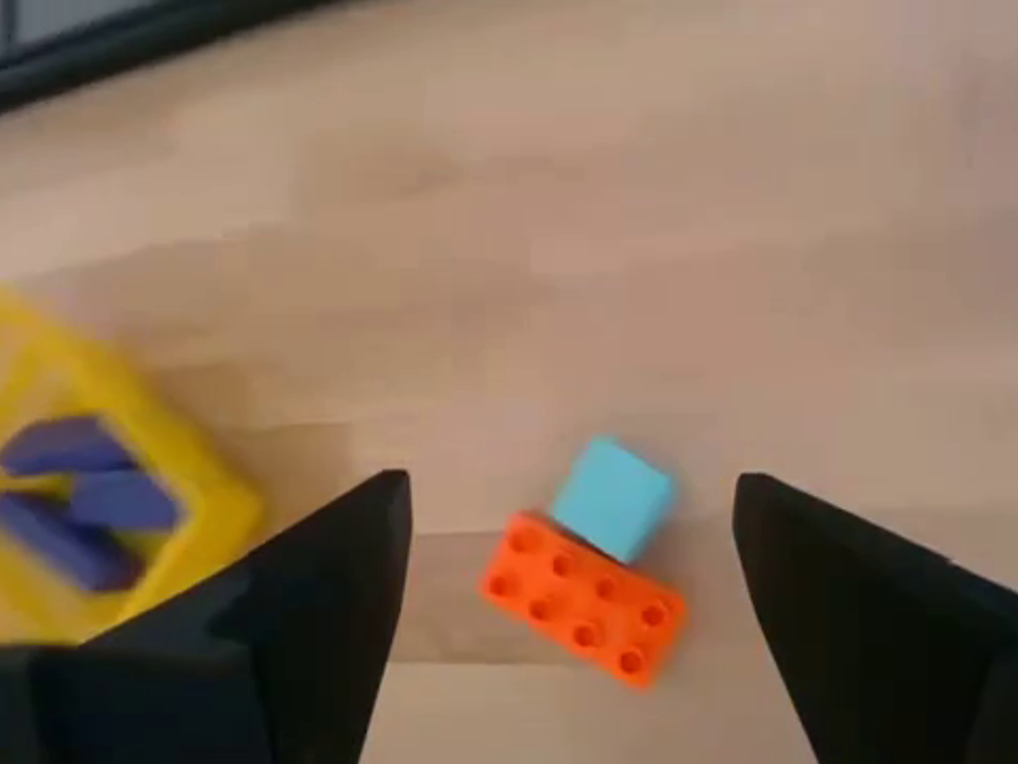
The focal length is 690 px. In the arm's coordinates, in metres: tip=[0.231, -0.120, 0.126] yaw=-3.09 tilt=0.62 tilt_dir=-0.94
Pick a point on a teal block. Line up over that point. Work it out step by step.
Teal block: pixel (609, 499)
Going straight down, the gripper lands at: (689, 484)
Offset right in the image ≈ -0.022 m
Offset up in the image ≈ -0.005 m
Image right, in the arm's axes = (cos(yaw), sin(yaw)) = (cos(-3.09), sin(-3.09)) = (-0.999, -0.052)
Image up, in the arm's axes = (-sin(yaw), cos(yaw)) = (0.052, -0.999)
Move = offset right × image right + offset up × image up = -0.022 × (-0.999, -0.052) + (-0.005) × (0.052, -0.999) = (0.022, 0.006) m
Target = tip + move = (0.231, -0.120) + (0.022, 0.006) = (0.253, -0.114) m
Length of the move = √(0.022² + 0.006²) = 0.023 m
Lined up before the move (within 0.02 m)? 0.023 ≥ 0.02, so no
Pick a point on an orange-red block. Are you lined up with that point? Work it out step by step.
Orange-red block: pixel (584, 601)
Going straight down, the gripper lands at: (689, 484)
Offset right in the image ≈ -0.033 m
Offset up in the image ≈ -0.038 m
Image right, in the arm's axes = (cos(yaw), sin(yaw)) = (cos(-3.09), sin(-3.09)) = (-0.999, -0.052)
Image up, in the arm's axes = (-sin(yaw), cos(yaw)) = (0.052, -0.999)
Move = offset right × image right + offset up × image up = -0.033 × (-0.999, -0.052) + (-0.038) × (0.052, -0.999) = (0.031, 0.040) m
Target = tip + move = (0.231, -0.120) + (0.031, 0.040) = (0.262, -0.080) m
Length of the move = √(0.031² + 0.040²) = 0.051 m
Lined up (within 0.02 m)? 0.051 ≥ 0.02, so no
